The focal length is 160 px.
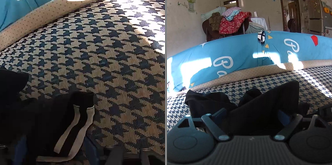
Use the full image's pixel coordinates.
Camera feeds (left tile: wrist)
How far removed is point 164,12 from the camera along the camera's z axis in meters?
0.215

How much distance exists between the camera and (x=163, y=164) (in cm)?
7.3

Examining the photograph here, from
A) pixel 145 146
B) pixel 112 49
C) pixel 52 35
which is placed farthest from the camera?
pixel 52 35

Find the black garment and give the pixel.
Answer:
[0, 109]

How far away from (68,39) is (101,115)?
0.140 m

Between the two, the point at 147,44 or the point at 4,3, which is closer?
the point at 147,44

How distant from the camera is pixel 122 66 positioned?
0.202m

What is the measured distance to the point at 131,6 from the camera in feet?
0.809

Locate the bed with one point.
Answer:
(154, 52)

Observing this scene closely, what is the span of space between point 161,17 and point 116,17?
72 mm

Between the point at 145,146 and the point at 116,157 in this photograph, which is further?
the point at 145,146

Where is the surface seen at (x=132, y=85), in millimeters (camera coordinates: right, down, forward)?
(58, 3, 185)

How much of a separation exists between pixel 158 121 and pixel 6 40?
1.118 ft

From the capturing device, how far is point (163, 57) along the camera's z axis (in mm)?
184

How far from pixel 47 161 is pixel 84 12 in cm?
25.2

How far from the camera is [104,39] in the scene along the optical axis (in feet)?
0.765

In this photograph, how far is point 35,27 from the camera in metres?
0.323

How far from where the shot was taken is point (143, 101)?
0.172 m

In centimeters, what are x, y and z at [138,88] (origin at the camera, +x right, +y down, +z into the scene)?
(6.4, 0.5, 18.1)
